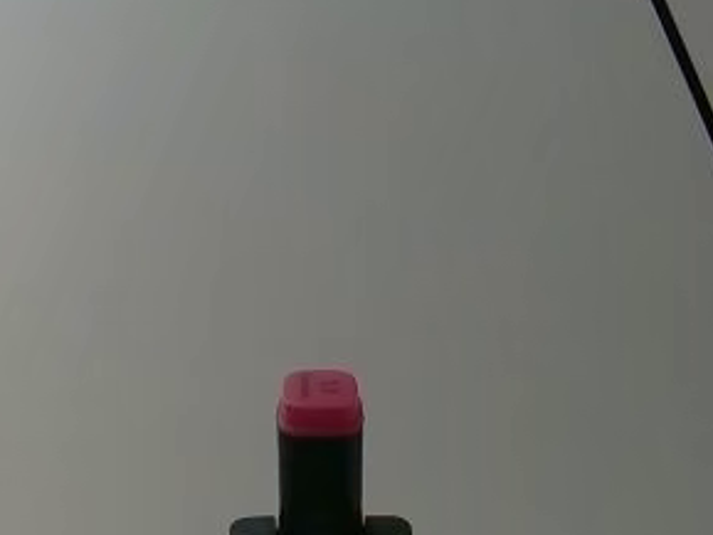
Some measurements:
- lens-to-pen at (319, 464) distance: 155 mm
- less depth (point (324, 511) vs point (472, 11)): point (324, 511)
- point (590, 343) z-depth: 396 mm
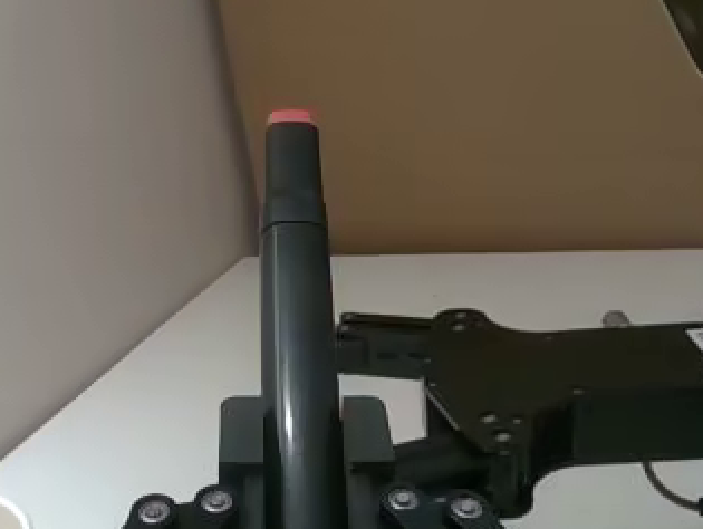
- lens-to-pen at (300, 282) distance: 181 mm
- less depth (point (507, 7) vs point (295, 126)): point (295, 126)
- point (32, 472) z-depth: 515 mm
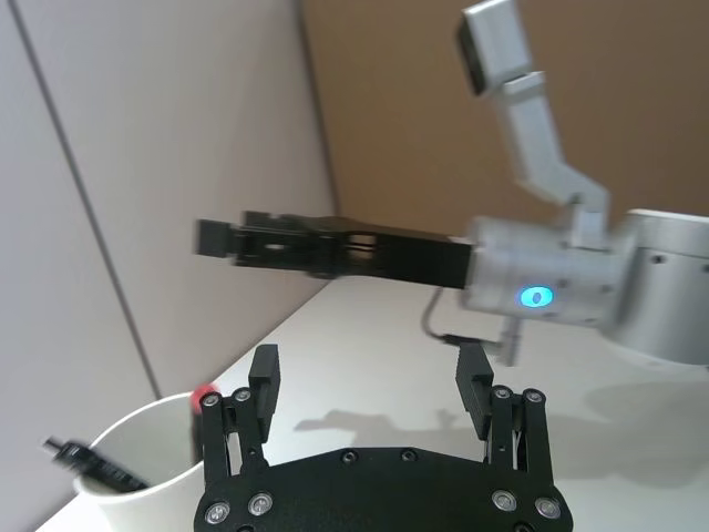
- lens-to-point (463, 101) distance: 654 mm
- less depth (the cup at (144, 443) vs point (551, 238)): point (551, 238)
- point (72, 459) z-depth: 229 mm
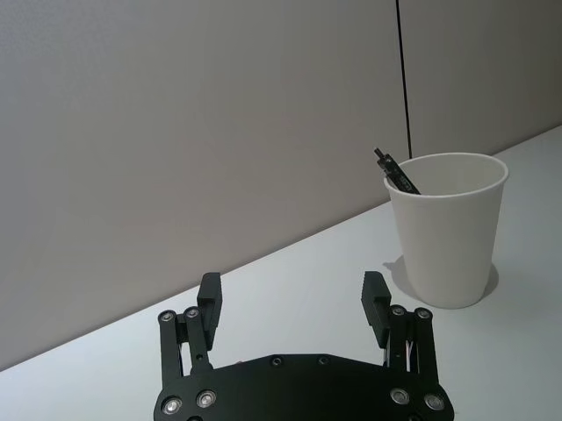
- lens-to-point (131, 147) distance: 341 mm
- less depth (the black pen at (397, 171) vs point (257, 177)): the black pen at (397, 171)
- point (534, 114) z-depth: 570 mm
